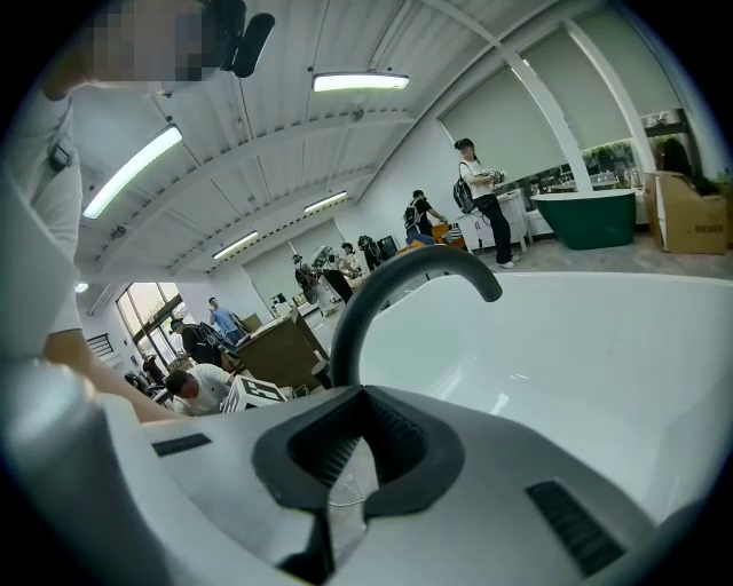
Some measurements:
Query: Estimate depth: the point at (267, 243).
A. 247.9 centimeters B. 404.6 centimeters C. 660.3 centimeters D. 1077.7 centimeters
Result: B.
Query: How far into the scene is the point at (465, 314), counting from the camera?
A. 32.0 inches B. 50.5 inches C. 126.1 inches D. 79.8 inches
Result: A.
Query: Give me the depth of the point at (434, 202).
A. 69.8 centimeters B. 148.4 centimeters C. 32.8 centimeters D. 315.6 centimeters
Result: D.
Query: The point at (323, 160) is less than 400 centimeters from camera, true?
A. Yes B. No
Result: A.
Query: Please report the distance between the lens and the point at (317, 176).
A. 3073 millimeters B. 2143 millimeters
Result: A.
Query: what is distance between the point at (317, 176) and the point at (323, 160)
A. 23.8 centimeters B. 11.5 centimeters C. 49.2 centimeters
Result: C.
